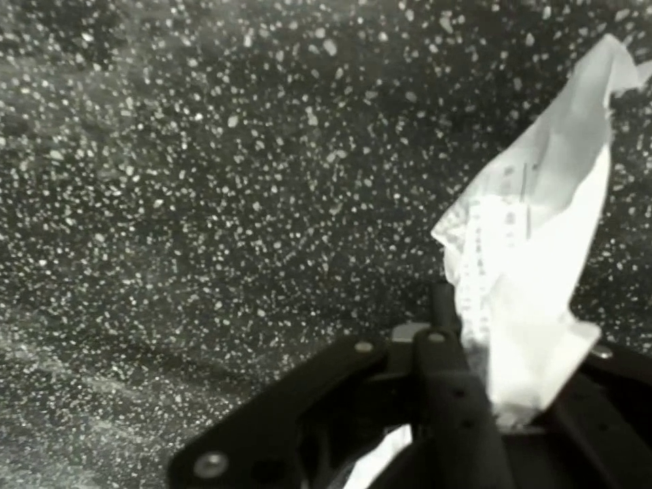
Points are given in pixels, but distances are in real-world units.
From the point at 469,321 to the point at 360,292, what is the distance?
0.178 ft

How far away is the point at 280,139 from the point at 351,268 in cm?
5.0

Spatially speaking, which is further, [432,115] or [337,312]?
[337,312]

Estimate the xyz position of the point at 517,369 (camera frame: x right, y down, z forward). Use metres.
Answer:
(0.042, 0.028, 0.107)

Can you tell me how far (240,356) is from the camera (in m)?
0.210

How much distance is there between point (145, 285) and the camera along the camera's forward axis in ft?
0.673

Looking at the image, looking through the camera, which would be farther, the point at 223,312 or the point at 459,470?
the point at 223,312

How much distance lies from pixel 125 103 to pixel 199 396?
0.429 ft

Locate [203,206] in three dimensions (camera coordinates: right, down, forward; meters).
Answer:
(-0.043, -0.013, 0.179)

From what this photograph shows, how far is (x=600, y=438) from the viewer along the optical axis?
3.19 inches

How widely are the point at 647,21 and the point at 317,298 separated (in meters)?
0.130

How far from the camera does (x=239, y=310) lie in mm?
198

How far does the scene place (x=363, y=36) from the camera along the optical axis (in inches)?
5.43

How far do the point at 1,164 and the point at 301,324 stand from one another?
12.6 cm

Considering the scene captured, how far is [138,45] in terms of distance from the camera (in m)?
0.157

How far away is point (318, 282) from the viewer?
0.597ft

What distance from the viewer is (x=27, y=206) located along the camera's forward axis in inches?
7.91

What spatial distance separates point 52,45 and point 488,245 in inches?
5.84

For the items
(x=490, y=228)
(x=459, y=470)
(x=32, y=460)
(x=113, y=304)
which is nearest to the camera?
(x=459, y=470)

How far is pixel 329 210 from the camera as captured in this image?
16.6 centimetres

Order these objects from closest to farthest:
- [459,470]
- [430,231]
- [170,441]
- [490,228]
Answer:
[459,470] → [490,228] → [430,231] → [170,441]

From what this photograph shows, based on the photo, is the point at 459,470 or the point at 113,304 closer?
the point at 459,470

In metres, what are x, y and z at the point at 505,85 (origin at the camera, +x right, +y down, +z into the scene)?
(0.049, -0.044, 0.133)
